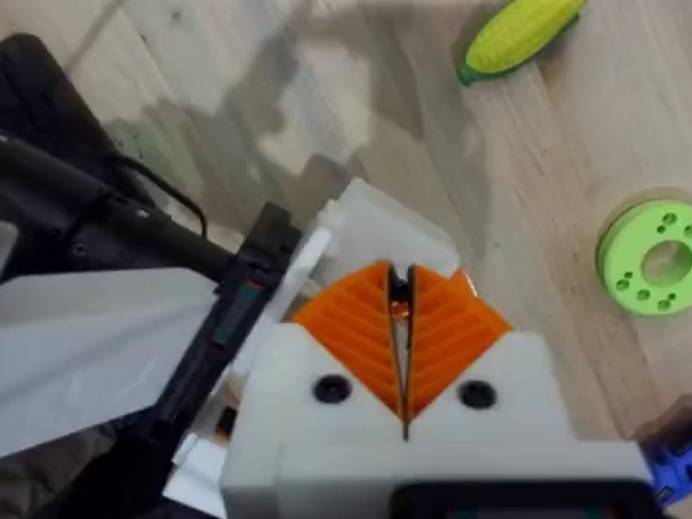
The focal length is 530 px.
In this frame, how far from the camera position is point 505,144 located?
0.365 meters

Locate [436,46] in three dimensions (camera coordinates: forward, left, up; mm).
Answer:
(345, -60, 142)

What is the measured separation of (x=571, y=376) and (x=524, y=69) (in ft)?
0.829

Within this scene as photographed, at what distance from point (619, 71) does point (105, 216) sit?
0.324 metres

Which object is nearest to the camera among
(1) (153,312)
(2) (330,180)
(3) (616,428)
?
(1) (153,312)

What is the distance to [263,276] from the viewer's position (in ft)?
0.664

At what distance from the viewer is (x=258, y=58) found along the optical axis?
0.357 m

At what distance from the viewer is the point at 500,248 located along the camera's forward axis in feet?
1.291

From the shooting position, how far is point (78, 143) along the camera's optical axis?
375 mm

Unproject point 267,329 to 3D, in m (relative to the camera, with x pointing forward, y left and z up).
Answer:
(0.208, 0.030, -0.027)

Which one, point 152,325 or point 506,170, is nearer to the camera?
point 152,325

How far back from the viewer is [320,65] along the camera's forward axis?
35.5 cm

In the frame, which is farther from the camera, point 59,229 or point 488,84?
point 488,84

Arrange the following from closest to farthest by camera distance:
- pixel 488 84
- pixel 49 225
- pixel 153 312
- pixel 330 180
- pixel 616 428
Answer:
pixel 153 312, pixel 49 225, pixel 488 84, pixel 330 180, pixel 616 428

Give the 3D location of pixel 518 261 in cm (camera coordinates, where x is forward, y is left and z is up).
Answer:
(39.6, -13.3, -0.2)

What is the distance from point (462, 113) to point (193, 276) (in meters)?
0.232

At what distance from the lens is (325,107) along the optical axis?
14.39 inches

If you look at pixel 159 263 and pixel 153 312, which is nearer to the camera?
pixel 153 312

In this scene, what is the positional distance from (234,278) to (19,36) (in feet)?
0.893

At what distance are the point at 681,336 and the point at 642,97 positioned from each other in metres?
0.199

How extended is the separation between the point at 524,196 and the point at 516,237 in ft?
0.104

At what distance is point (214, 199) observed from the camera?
398 mm

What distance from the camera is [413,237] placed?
0.702 feet
